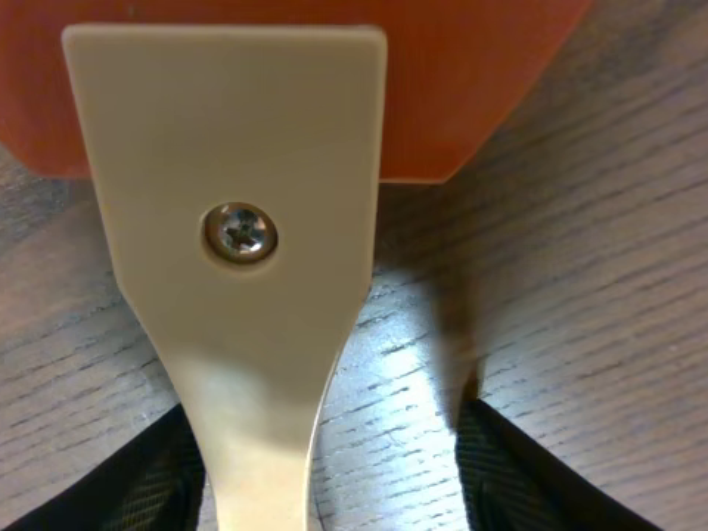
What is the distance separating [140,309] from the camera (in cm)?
6.1

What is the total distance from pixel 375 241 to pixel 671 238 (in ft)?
0.159

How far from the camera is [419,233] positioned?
7.7 cm

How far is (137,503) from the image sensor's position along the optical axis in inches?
2.50

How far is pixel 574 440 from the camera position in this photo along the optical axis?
4.03 inches

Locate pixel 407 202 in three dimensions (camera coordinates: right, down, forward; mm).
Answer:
(8, -10, 75)

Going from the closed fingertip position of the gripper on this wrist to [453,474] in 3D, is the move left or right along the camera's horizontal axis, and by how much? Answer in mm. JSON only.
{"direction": "right", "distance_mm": 27}

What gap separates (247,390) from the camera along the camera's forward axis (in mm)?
69

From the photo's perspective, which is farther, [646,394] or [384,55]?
[646,394]

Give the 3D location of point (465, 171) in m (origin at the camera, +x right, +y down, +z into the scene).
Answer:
(0.017, -0.014, 0.073)

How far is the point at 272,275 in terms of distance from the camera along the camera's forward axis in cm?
5.9

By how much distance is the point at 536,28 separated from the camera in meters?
0.060

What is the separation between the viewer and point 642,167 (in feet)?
0.243

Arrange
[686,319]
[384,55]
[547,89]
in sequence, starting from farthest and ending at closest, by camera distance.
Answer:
[686,319], [547,89], [384,55]

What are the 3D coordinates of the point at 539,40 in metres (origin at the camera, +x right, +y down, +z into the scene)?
(0.023, -0.029, 0.061)

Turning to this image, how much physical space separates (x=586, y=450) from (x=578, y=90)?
2.98 inches

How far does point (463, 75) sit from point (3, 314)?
8.5 cm

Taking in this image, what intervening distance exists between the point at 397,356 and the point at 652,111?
56mm

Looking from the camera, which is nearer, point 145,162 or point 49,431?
point 145,162

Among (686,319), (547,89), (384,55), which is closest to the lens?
(384,55)

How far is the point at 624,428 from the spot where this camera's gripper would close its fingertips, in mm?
61

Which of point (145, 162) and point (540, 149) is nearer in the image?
point (145, 162)

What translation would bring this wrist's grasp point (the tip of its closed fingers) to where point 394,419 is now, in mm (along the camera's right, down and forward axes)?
(13, -3, 2)

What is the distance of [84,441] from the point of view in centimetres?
9.6

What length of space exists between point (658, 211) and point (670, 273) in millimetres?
13
